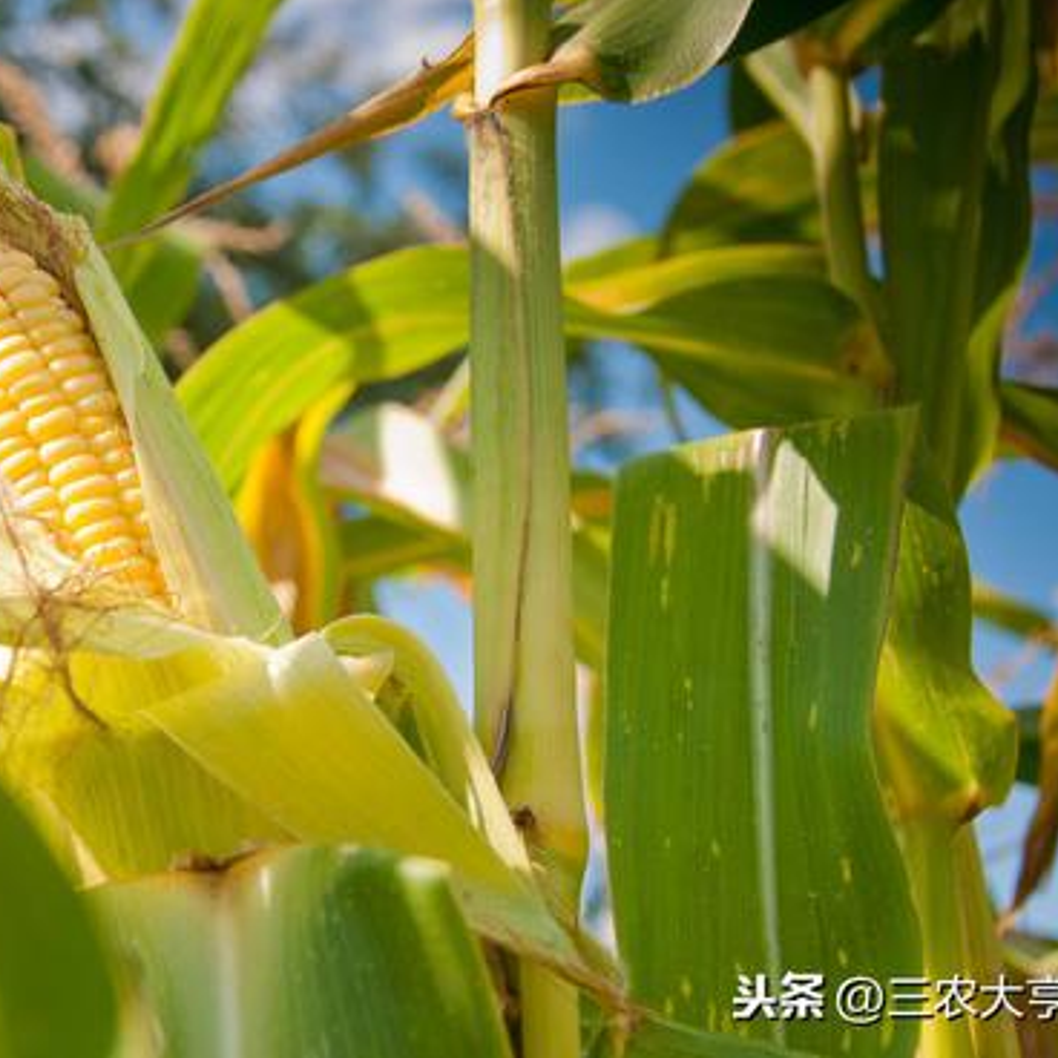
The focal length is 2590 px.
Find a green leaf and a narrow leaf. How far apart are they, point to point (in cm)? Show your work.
Green leaf: at (426, 320), depth ≈ 90.8 cm
Narrow leaf: at (958, 211), depth ≈ 85.2 cm
Difference in the image plane ≈ 17.3 cm
Depth difference = 90.8 − 85.2 = 5.6 cm
Total distance = √(difference in the image plane² + depth difference²) = √(17.3² + 5.6²) = 18.2 cm
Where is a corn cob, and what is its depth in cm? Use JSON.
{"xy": [18, 372], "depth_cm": 67.7}
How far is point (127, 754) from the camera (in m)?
0.62
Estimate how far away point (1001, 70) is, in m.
0.87
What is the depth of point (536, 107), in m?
0.66
